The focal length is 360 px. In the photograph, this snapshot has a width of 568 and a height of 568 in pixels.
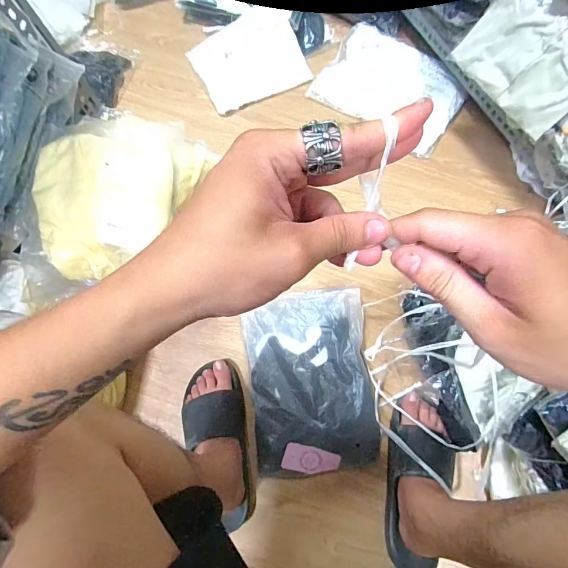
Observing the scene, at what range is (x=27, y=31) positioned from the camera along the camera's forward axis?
0.557m

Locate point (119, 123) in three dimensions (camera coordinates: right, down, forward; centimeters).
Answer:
(-26.8, -26.2, 59.1)

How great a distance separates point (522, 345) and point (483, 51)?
2.257 ft

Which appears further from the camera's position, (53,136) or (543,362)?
(53,136)

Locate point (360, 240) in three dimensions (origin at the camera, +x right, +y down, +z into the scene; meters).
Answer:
(0.040, -0.023, 0.191)

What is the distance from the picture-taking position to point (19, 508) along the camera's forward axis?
203 millimetres

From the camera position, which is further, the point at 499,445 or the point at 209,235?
the point at 499,445

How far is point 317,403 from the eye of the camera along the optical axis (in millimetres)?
635

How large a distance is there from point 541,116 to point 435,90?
272 millimetres

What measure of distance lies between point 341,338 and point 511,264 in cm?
51.1

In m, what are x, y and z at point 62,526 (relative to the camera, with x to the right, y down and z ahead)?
(-0.131, 0.143, 0.214)

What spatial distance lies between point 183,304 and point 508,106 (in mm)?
721

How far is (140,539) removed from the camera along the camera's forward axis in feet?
0.895

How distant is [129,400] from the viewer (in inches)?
27.49

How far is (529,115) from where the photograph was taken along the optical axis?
0.621 meters

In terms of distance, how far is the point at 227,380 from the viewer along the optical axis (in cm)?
67.6

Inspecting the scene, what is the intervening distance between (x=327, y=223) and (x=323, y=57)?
0.861 m

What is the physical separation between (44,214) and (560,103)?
0.838 meters

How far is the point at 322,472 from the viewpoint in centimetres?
64.3

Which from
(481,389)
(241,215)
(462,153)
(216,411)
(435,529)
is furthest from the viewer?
(462,153)

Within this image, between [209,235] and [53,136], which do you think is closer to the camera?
[209,235]

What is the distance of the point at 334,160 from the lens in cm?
16.6

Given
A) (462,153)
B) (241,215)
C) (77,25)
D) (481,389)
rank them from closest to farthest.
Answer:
(241,215) < (481,389) < (462,153) < (77,25)
